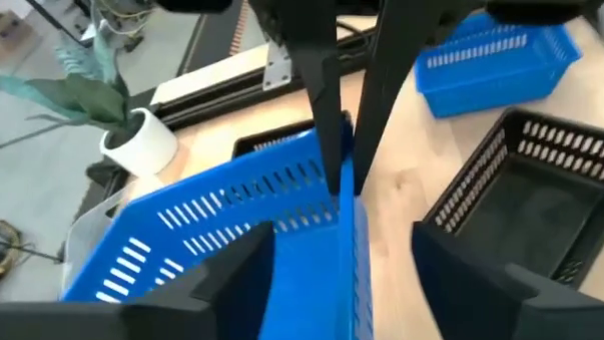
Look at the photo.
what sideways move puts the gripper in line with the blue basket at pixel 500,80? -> 18.5 cm right to line up with the blue basket at pixel 500,80.
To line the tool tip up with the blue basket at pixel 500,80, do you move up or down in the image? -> Head up to aim at the blue basket at pixel 500,80.
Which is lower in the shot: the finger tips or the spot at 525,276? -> In the shot, the spot at 525,276 appears lower than the finger tips.
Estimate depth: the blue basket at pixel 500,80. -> It's about 34.1 cm away.
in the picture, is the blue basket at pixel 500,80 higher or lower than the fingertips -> In the picture, the blue basket at pixel 500,80 appears higher than the fingertips.
